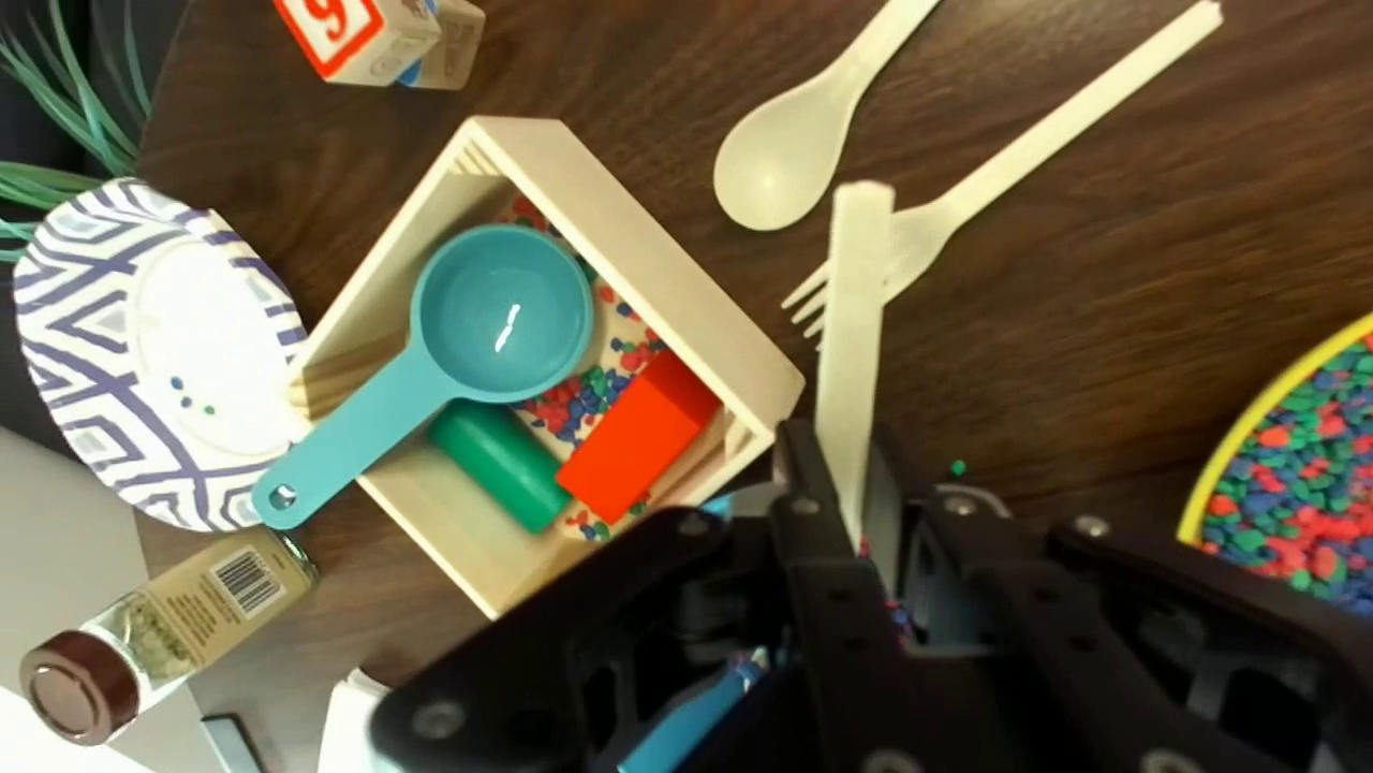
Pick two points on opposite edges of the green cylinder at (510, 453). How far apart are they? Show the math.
True span ~ 2.8 cm
Edge pixels: (479, 486), (530, 433)
Span in the image = sqrt((530 - 479)**2 + (486 - 433)**2) = 74 px
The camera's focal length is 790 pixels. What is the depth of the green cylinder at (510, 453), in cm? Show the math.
Depth = focal length * true span / span in the image = 790 * 2.8 / 74 = 29.9 cm
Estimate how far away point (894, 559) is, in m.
0.140
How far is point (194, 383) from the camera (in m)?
0.369
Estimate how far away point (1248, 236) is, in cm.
24.0
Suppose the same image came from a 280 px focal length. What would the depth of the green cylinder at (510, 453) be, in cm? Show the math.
Depth = focal length * true span / span in the image = 280 * 2.8 / 74 = 10.6 cm
